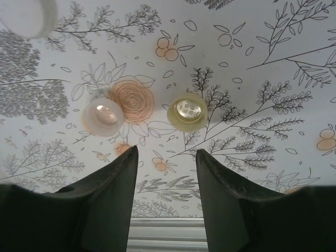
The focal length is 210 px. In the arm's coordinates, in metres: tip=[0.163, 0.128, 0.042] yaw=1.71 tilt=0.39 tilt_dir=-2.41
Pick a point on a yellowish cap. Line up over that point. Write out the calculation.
Yellowish cap: at (187, 111)
Going straight down, the gripper lands at: (175, 127)
Gap right in the picture ≈ 0.010 m
Gap up in the picture ≈ 0.020 m
Picture right, in the arm's axes = (cos(yaw), sin(yaw)) = (cos(1.71), sin(1.71)) = (-0.139, 0.990)
Picture up, in the arm's axes = (-sin(yaw), cos(yaw)) = (-0.990, -0.139)
Move = gap right × picture right + gap up × picture up = 0.010 × (-0.139, 0.990) + 0.020 × (-0.990, -0.139) = (-0.021, 0.007) m
Goal = tip + move = (0.163, 0.128) + (-0.021, 0.007) = (0.142, 0.135) m
Length of the move = √((-0.021)² + 0.007²) = 0.022 m
Lined up to begin with (within 0.02 m)? 0.022 ≥ 0.02, so no
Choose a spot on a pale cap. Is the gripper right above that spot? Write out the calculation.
Pale cap: at (103, 117)
Going straight down, the gripper lands at: (175, 127)
Gap right in the picture ≈ -0.065 m
Gap up in the picture ≈ 0.004 m
Picture right, in the arm's axes = (cos(yaw), sin(yaw)) = (cos(1.71), sin(1.71)) = (-0.139, 0.990)
Picture up, in the arm's axes = (-sin(yaw), cos(yaw)) = (-0.990, -0.139)
Move = gap right × picture right + gap up × picture up = -0.065 × (-0.139, 0.990) + 0.004 × (-0.990, -0.139) = (0.005, -0.065) m
Goal = tip + move = (0.163, 0.128) + (0.005, -0.065) = (0.168, 0.063) m
Length of the move = √(0.005² + (-0.065)²) = 0.065 m
Lined up (within 0.02 m)? 0.065 ≥ 0.02, so no
